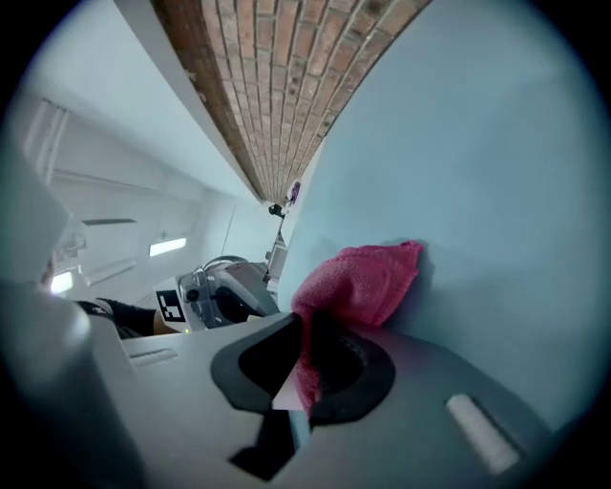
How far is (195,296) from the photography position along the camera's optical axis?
0.504 ft

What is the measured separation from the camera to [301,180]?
3.627 feet

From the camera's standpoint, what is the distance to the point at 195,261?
11.328ft

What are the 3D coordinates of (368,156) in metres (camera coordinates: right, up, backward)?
(0.088, 0.124, -0.180)

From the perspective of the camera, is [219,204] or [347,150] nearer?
[347,150]

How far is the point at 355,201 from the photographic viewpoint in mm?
189

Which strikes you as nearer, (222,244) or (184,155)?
(184,155)

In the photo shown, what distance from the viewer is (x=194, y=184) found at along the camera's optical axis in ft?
9.198

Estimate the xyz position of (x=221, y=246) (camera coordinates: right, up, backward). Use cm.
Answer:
(-230.6, -11.9, -357.5)

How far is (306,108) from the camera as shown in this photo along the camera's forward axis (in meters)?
0.473

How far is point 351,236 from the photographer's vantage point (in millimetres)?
175

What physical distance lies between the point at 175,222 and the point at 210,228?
3.130 feet

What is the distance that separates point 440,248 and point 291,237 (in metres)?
0.647

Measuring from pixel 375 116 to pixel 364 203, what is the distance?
0.167 metres

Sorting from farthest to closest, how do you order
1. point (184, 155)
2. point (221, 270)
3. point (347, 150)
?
1. point (184, 155)
2. point (347, 150)
3. point (221, 270)

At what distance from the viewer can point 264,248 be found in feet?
12.308

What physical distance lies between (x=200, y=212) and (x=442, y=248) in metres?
4.577
